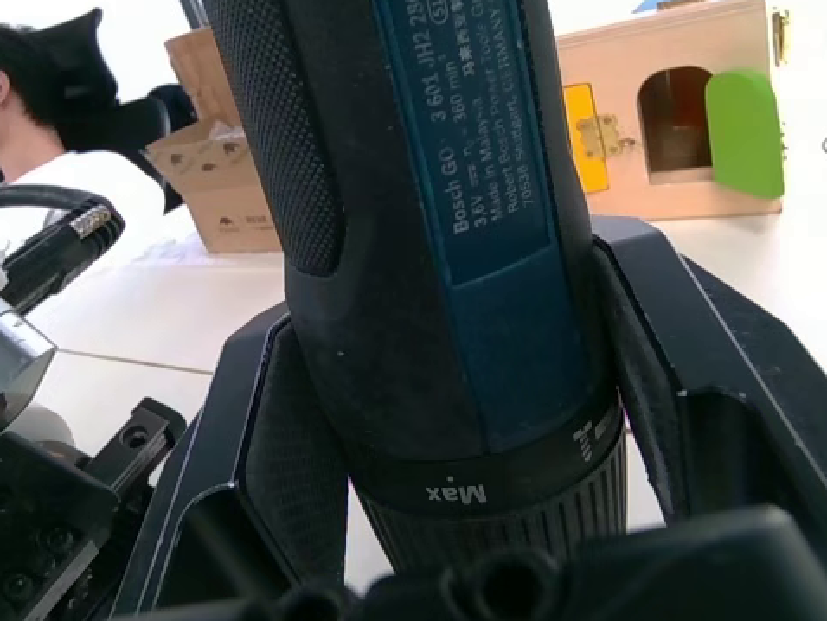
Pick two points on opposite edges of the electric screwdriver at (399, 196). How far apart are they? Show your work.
Actual span ~ 3.3 cm
Edge pixels: (274, 220), (573, 165)
Apparent span = sqrt((573 - 274)**2 + (220 - 165)**2) = 304 px
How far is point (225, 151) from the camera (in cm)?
57.8
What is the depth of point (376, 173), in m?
0.064
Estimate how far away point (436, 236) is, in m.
0.066
